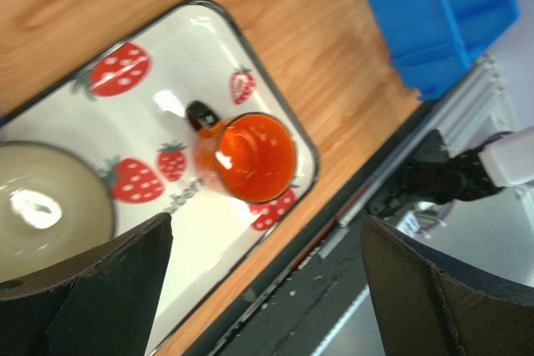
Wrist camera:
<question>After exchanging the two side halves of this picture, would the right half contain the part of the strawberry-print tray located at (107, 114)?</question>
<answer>yes</answer>
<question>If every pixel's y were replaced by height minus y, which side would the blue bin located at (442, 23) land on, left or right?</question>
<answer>right</answer>
